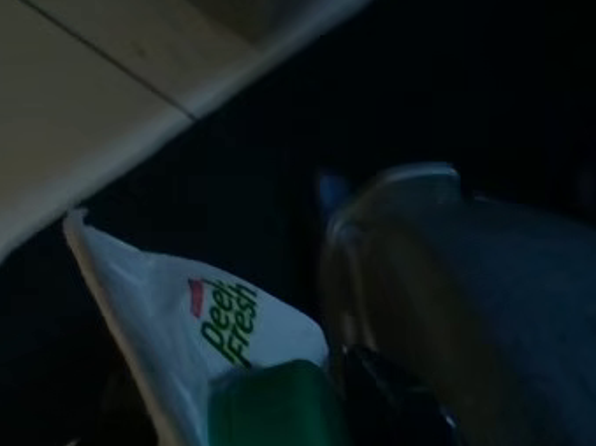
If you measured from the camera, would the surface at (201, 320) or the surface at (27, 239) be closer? The surface at (201, 320)
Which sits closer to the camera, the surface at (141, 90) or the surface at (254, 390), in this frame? The surface at (254, 390)
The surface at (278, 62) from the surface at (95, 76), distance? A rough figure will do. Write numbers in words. One hundred sixty-one millimetres
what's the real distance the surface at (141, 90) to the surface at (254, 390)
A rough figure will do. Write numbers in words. Five hundred seventy-eight millimetres
